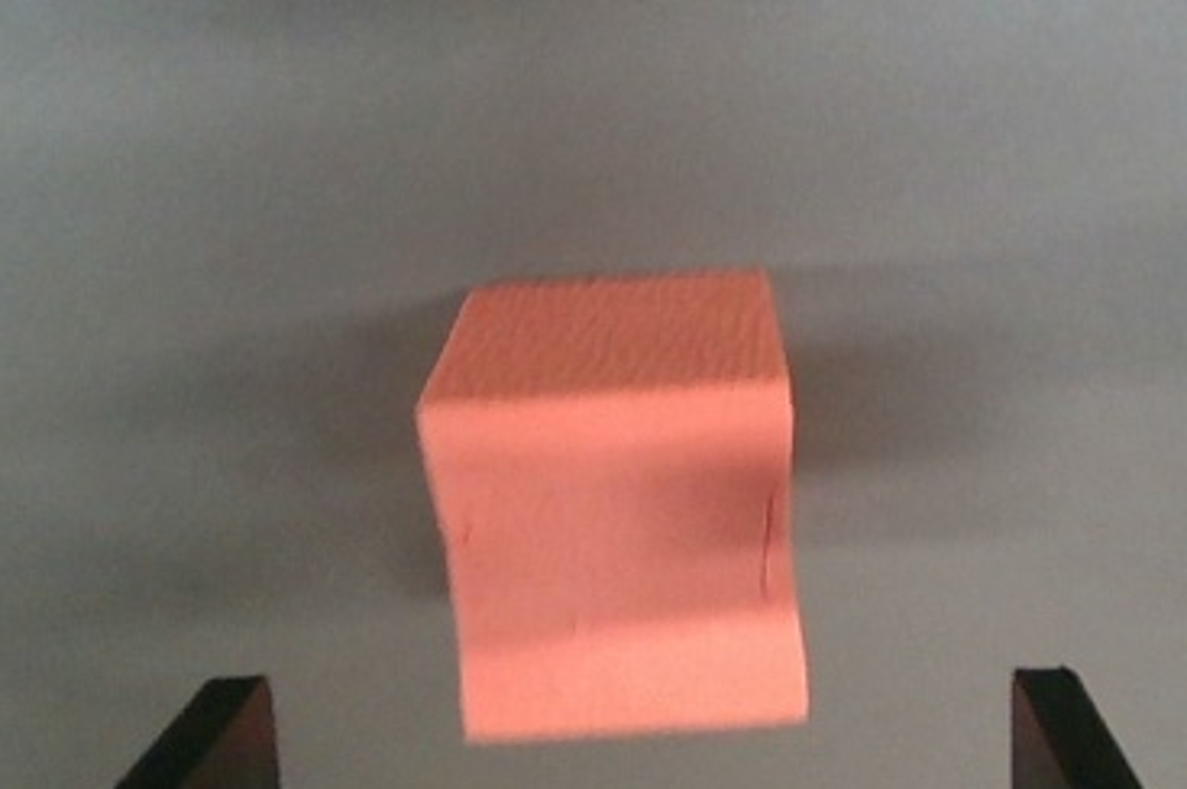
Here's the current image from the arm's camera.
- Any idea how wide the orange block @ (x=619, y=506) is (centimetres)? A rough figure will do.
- About 6 centimetres, judging by the image.
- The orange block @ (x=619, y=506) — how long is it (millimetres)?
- My estimate is 85 millimetres.
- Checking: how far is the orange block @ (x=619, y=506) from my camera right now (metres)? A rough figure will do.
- It's about 0.21 metres away.
